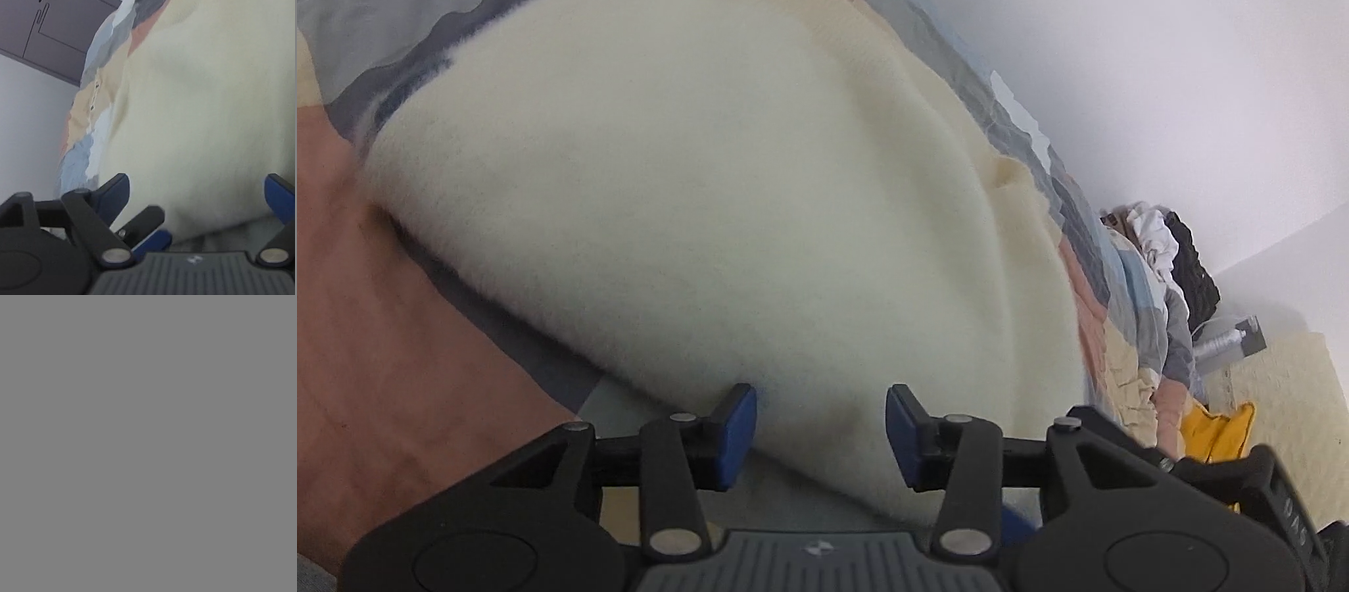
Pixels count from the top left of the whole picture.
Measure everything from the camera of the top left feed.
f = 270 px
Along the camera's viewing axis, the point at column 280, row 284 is 5cm out.
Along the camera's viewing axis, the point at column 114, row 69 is 74cm out.
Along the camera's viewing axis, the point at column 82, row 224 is 8cm out.
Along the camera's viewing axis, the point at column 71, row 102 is 221cm out.
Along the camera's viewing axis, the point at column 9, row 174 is 177cm out.
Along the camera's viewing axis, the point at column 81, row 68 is 206cm out.
